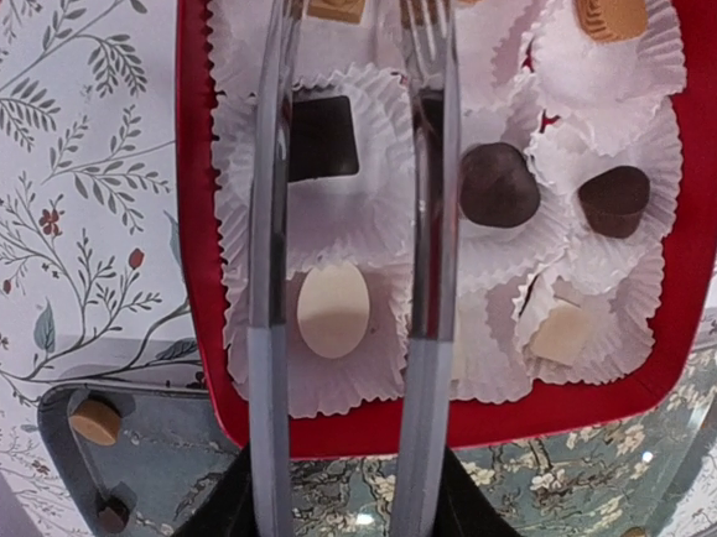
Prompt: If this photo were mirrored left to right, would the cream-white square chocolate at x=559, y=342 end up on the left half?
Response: yes

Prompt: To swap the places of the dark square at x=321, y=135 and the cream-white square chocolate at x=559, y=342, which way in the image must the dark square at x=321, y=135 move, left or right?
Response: right

